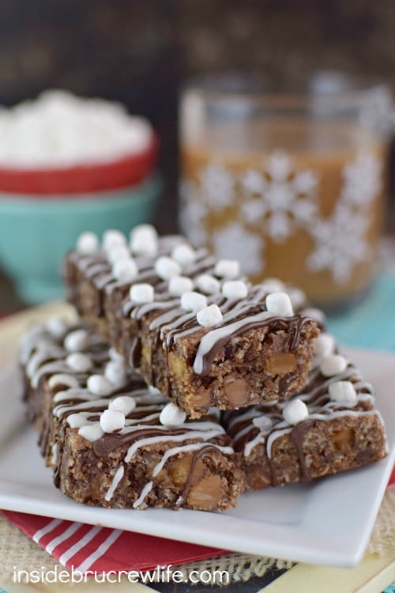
Question: How wide is the granola bar @ [119, 430], for grasping purposes?
Answer: 39 millimeters

Question: For a two-finger grasp, how wide is the snowflake decoration on glass @ [280, 197]?
Answer: 38 millimeters

Question: Estimate, in the real 3D scene, the distance from the granola bar @ [119, 430] to the snowflake decoration on glass @ [280, 197].
Answer: 196 millimeters

Question: Let me know the depth of the snowflake decoration on glass @ [280, 197].
Answer: 521 millimeters

